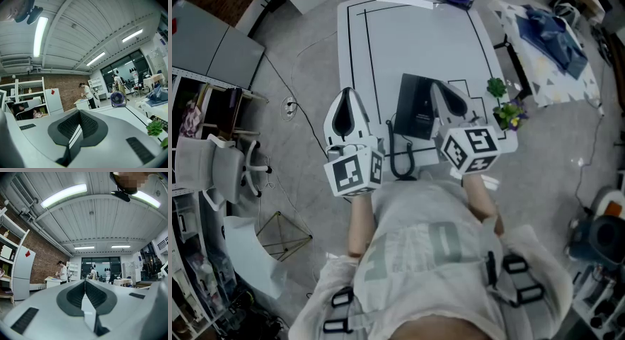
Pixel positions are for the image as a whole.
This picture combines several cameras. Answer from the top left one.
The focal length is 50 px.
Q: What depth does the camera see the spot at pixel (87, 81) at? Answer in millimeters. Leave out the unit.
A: 4231
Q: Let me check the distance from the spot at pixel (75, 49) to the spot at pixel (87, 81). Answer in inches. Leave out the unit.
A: 108.6
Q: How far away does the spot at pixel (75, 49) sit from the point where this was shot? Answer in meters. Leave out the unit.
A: 1.934
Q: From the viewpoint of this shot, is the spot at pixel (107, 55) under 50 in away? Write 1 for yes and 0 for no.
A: 0
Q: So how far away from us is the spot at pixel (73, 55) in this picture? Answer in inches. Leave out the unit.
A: 90.1
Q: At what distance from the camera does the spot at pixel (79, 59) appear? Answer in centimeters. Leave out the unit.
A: 272.7
